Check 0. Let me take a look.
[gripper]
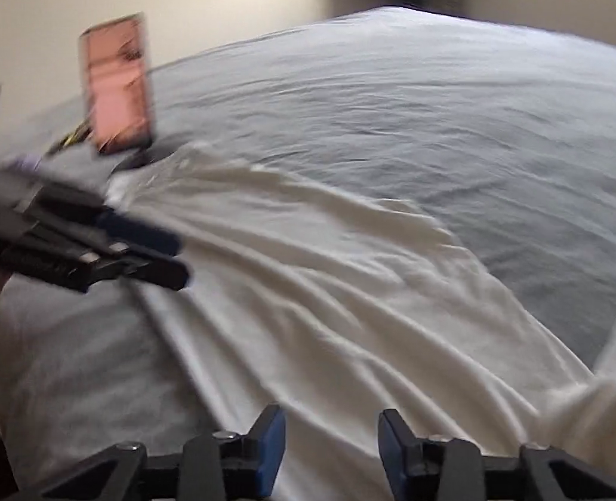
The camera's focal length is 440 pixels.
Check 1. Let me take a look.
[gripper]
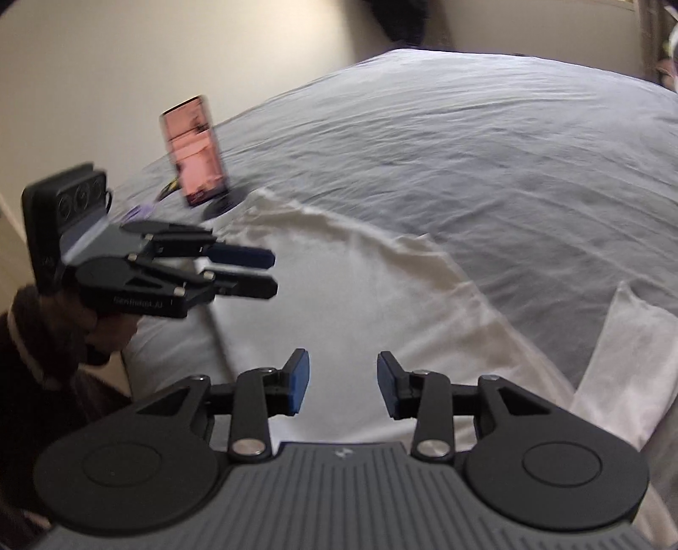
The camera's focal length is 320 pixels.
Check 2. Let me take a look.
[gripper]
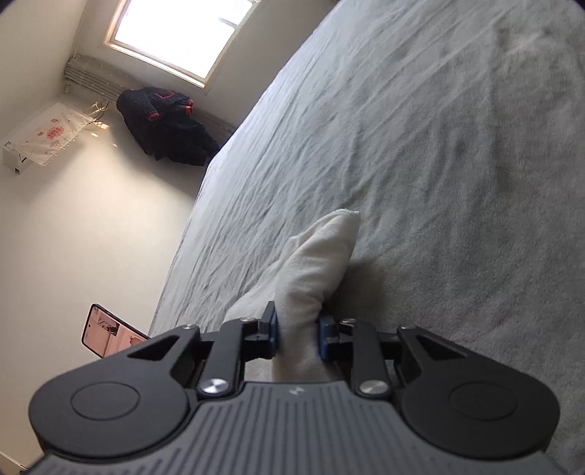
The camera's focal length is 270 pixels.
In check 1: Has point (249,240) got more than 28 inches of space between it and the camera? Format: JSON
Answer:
{"result": false}
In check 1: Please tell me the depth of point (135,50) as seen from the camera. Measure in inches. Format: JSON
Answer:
{"result_in": 42.4}
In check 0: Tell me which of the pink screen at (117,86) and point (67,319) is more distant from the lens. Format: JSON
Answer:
{"result": "pink screen at (117,86)"}
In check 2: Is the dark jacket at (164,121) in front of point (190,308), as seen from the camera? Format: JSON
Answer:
{"result": false}
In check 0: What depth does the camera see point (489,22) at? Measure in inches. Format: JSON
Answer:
{"result_in": 89.6}
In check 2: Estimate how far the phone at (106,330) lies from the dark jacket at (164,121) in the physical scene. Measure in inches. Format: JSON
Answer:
{"result_in": 91.2}
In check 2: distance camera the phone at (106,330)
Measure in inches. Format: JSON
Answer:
{"result_in": 13.6}
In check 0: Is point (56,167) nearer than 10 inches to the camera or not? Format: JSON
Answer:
{"result": false}
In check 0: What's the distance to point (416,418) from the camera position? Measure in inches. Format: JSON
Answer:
{"result_in": 7.0}
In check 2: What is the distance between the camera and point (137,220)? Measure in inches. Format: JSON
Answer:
{"result_in": 74.1}
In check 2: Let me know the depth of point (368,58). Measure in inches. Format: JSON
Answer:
{"result_in": 12.8}
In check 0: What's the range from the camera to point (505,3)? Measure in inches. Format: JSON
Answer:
{"result_in": 84.1}
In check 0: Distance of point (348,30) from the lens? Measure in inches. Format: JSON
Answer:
{"result_in": 53.4}
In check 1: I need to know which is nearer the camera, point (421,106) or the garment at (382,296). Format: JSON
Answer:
{"result": "garment at (382,296)"}
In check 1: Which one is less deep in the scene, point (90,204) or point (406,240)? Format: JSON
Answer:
{"result": "point (90,204)"}
